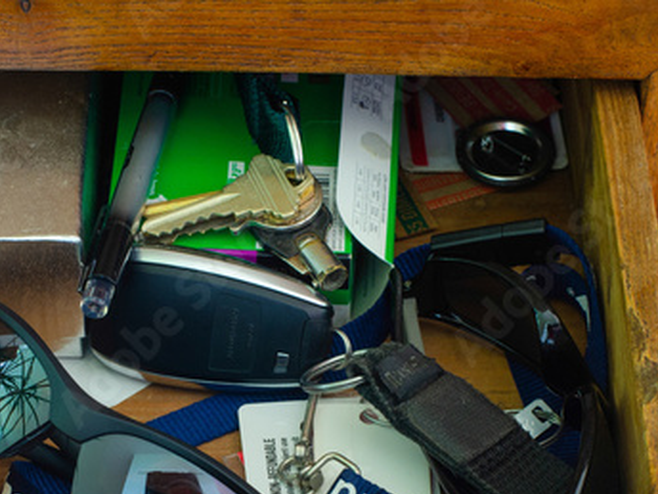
<question>Tell me the width of the black pen in the real world.</question>
<answer>0.9 cm</answer>
<question>For a 20 cm opening, is the green box at 232,148 narrow enough?</question>
<answer>Yes</answer>
<question>Whats the length of the black key fob</question>
<answer>7.2 cm</answer>
